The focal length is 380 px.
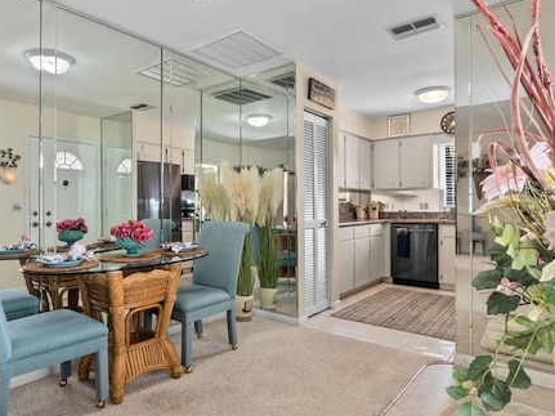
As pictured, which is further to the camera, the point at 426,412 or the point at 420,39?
the point at 420,39

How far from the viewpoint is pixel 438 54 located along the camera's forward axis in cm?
365

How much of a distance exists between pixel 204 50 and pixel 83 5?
109 centimetres

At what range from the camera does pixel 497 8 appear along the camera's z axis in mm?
2756

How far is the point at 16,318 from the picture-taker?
2297 mm

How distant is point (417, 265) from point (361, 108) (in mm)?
2422

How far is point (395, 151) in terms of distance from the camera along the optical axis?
243 inches

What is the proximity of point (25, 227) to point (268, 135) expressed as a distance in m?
2.49

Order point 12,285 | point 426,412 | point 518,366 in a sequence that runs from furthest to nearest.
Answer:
point 12,285, point 426,412, point 518,366

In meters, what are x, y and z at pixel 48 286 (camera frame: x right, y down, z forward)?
(-1.61, 0.55, 2.52)

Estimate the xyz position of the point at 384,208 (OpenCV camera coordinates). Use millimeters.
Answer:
(1766, -11, 6558)

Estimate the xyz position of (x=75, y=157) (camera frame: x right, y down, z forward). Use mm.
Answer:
(-1513, -375, 2672)

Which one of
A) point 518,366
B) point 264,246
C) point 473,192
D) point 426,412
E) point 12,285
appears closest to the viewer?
point 518,366

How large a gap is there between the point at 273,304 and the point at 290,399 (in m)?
1.74

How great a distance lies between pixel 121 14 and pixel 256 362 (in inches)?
110

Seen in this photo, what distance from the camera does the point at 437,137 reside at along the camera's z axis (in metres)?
5.81

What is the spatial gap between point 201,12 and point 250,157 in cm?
166

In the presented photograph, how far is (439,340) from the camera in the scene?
137 inches

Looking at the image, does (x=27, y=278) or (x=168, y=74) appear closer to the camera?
(x=27, y=278)

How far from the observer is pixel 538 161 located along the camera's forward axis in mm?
759

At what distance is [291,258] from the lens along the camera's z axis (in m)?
3.99

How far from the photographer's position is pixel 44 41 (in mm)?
2469

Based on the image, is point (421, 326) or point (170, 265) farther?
point (421, 326)
